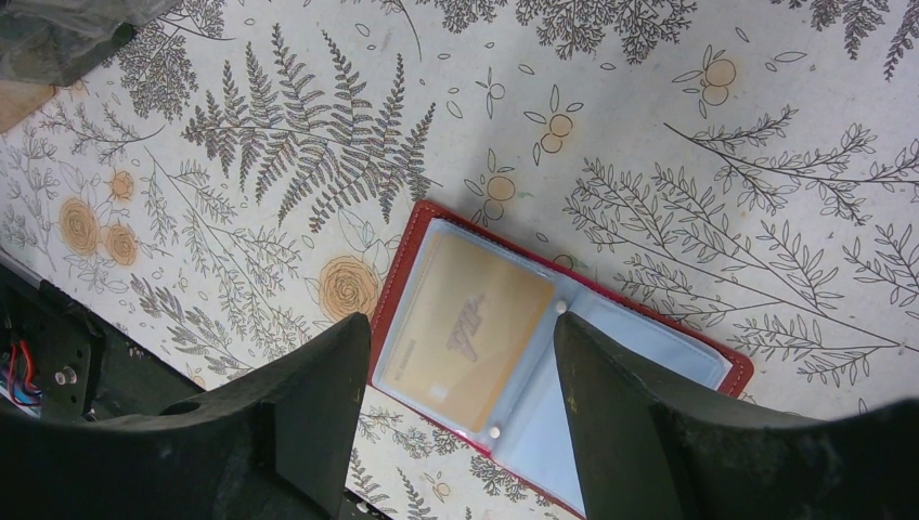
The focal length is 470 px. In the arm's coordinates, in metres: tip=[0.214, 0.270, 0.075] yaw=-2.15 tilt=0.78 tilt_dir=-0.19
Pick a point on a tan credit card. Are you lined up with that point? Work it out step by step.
Tan credit card: pixel (480, 298)
Going straight down, the gripper lands at: (512, 284)
Error right in the image ≈ -0.015 m
Error up in the image ≈ -0.006 m
Image right, in the arm's axes = (cos(yaw), sin(yaw)) = (cos(-2.15), sin(-2.15)) = (-0.547, -0.837)
Image up, in the arm's axes = (-sin(yaw), cos(yaw)) = (0.837, -0.547)
Move = error right × image right + error up × image up = -0.015 × (-0.547, -0.837) + (-0.006) × (0.837, -0.547) = (0.003, 0.016) m
New position = tip + move = (0.214, 0.270) + (0.003, 0.016) = (0.217, 0.286) m
Length of the move = √(0.003² + 0.016²) = 0.016 m
Lined up (within 0.02 m)? 0.016 < 0.02, so yes
